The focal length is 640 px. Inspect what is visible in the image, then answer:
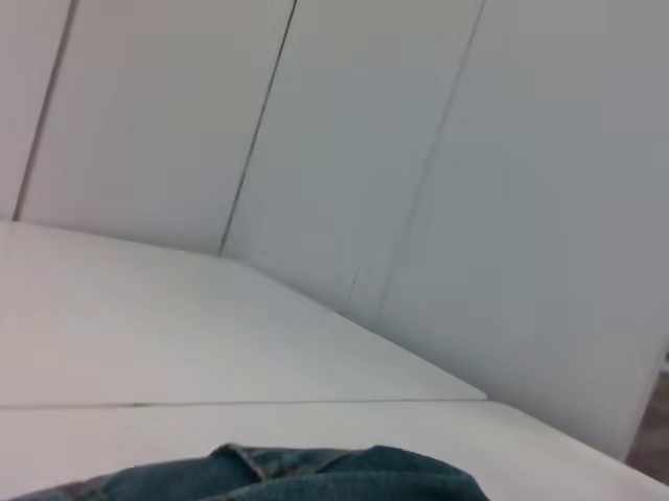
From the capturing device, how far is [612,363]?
0.708 m

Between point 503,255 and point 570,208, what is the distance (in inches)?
4.07

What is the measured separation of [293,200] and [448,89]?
334 mm

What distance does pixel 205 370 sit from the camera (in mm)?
544

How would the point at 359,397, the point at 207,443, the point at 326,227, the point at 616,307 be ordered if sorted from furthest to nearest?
the point at 326,227
the point at 616,307
the point at 359,397
the point at 207,443

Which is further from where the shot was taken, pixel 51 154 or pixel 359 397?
pixel 51 154

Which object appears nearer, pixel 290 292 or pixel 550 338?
pixel 550 338

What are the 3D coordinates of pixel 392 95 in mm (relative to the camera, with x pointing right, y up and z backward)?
(105, 259, -1040)

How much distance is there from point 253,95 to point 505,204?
1.744 ft

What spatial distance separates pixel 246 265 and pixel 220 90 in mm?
317

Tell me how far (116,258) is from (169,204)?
9.37 inches

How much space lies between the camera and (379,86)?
3.469 feet

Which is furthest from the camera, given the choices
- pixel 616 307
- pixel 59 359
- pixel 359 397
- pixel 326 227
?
pixel 326 227

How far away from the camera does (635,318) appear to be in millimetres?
701

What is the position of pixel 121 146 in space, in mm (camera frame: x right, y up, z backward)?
(-328, 171, -1022)

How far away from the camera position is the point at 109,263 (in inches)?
33.06

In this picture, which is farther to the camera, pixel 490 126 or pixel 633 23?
pixel 490 126

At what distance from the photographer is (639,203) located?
2.386ft

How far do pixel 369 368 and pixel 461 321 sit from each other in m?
0.215

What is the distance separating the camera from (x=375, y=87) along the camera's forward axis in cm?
106.3

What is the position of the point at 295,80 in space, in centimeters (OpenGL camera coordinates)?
(-5.9, 31.6, -116.4)

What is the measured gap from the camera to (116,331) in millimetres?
575

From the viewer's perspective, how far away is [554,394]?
748 millimetres
